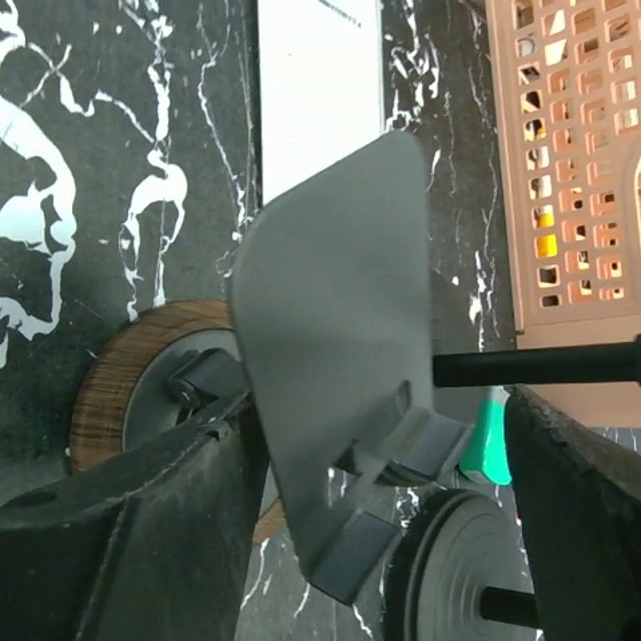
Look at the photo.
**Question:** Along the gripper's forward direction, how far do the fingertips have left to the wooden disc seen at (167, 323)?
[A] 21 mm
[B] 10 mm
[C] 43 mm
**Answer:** C

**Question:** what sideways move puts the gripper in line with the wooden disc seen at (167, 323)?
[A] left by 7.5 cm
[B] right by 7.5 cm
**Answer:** A

